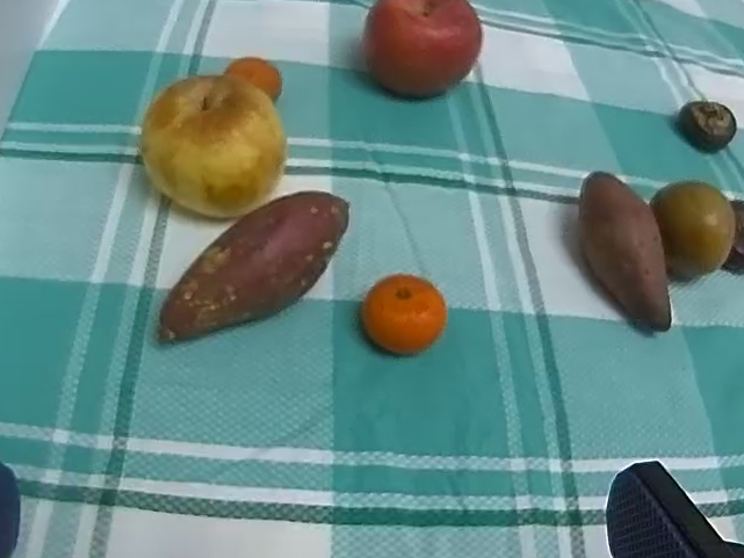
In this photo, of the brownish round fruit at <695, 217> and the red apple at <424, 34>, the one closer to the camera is the brownish round fruit.
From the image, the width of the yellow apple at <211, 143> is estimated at 6.4 cm.
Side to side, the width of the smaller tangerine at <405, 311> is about 3.4 cm.
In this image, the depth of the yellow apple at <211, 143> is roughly 29.8 cm.
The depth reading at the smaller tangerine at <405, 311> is 27.8 cm.
